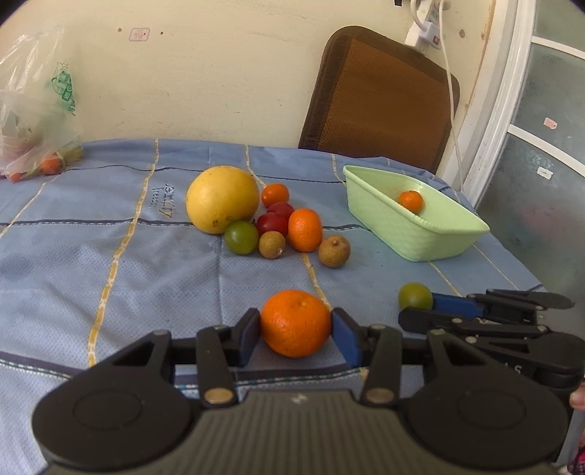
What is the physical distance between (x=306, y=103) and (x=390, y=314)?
413 millimetres

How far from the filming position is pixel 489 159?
0.531 metres

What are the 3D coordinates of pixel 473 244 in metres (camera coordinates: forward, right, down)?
(0.388, 0.291, -0.011)

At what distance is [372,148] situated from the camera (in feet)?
1.748

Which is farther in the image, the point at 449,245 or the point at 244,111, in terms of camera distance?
the point at 244,111

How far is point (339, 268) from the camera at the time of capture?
242 mm

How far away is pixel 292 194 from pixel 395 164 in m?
0.327

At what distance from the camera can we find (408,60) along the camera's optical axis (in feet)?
1.366

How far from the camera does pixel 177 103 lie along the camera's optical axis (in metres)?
0.381

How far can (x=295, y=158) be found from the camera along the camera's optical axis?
475 millimetres

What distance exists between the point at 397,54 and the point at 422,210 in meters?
0.318

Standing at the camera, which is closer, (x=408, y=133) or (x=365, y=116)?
(x=365, y=116)

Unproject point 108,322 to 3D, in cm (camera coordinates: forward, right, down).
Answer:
(13.4, -11.7, 4.4)

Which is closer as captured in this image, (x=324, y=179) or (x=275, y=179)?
(x=275, y=179)

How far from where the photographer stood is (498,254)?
15.55 inches

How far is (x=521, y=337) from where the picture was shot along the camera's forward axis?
0.395ft

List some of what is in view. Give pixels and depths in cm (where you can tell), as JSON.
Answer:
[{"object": "pale green basket", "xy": [431, 234], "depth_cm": 24.8}, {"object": "white cable", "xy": [452, 99]}, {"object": "big yellow grapefruit", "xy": [222, 199], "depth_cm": 20.8}, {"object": "orange", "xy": [295, 323], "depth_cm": 13.4}]

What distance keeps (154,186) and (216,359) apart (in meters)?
0.282
